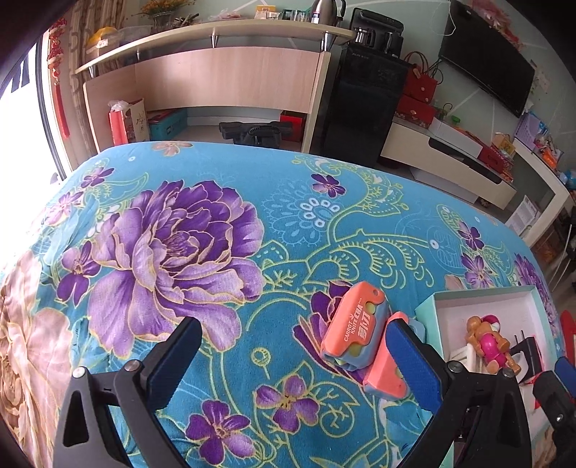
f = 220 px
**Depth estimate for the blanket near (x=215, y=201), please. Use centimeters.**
23.1 centimetres.

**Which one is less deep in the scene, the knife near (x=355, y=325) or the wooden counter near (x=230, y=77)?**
The knife.

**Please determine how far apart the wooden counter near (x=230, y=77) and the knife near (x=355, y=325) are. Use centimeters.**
138.1 centimetres.

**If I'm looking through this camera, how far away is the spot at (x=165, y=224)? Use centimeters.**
20.2 centimetres.

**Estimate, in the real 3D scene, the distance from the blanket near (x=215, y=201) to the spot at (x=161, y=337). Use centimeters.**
15.4 centimetres.

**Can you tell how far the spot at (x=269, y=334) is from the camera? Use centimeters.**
15.6 centimetres.

